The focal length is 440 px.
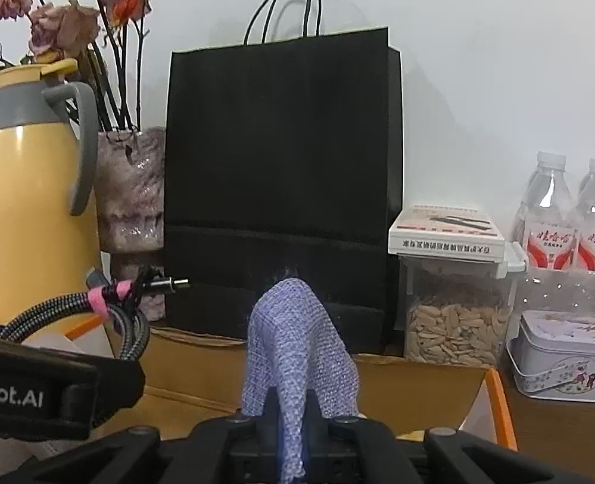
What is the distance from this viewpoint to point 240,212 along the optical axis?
0.461 m

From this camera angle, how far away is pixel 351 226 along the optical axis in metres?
0.414

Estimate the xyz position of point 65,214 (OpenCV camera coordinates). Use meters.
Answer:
(-0.221, -0.031, 0.386)

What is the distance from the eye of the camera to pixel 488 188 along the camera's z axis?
1.557 feet

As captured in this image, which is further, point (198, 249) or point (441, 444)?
point (198, 249)

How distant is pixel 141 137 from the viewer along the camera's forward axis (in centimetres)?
48.2

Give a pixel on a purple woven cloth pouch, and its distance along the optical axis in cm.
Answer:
[295, 351], 11.7 cm

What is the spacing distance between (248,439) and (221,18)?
573mm

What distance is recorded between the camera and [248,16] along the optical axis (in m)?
0.526

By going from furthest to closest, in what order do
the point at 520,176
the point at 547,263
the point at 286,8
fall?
the point at 286,8 → the point at 520,176 → the point at 547,263

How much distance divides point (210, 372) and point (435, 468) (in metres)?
0.294

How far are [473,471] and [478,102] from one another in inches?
18.69

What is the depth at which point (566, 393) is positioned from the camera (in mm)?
347

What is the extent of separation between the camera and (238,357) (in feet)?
1.093

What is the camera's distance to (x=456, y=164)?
482 mm

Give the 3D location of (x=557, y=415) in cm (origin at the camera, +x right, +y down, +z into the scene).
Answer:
(23.6, 15.0, 32.8)

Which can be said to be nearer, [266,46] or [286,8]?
[266,46]

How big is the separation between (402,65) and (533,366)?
0.354 m
